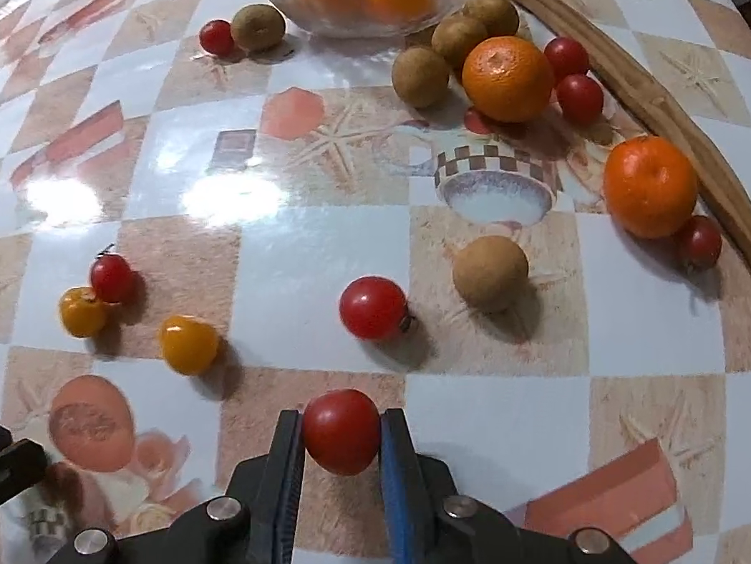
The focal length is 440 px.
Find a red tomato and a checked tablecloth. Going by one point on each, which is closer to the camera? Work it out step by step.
Red tomato: at (341, 431), depth ≈ 10.8 cm
Checked tablecloth: at (350, 226), depth ≈ 16.5 cm
Comparison: 10.8 < 16.5
Answer: red tomato
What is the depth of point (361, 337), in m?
0.142
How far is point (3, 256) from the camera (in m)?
0.201
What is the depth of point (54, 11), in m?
0.282
